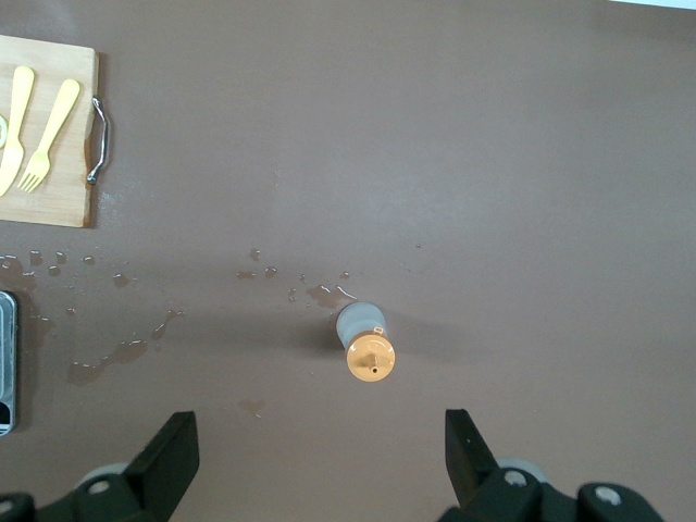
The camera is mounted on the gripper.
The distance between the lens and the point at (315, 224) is 0.60 m.
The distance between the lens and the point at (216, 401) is 0.62 m.
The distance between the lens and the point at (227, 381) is 0.62 m.
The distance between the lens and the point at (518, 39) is 0.60 m.
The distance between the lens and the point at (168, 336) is 0.61 m.
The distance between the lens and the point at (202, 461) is 0.62 m.
